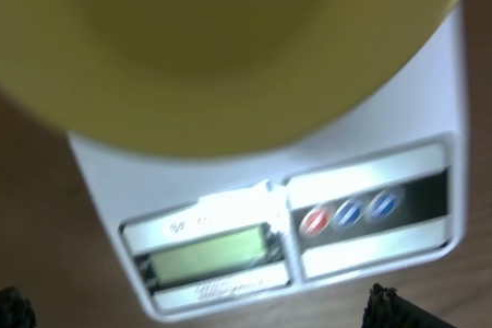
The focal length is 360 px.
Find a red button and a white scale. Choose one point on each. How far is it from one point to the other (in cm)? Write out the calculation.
Red button: pixel (318, 219), depth ~ 15.5 cm
White scale: pixel (237, 231), depth ~ 15.7 cm
Gap in the image plane ~ 3.6 cm
Depth gap = 15.7 - 15.5 = 0.2 cm
Straight-line distance = sqrt(gap in the image plane**2 + depth gap**2) = sqrt(3.6**2 + 0.2**2) = 3.6 cm
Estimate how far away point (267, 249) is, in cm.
16.2
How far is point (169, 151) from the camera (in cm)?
9.0
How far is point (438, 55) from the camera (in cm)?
13.2
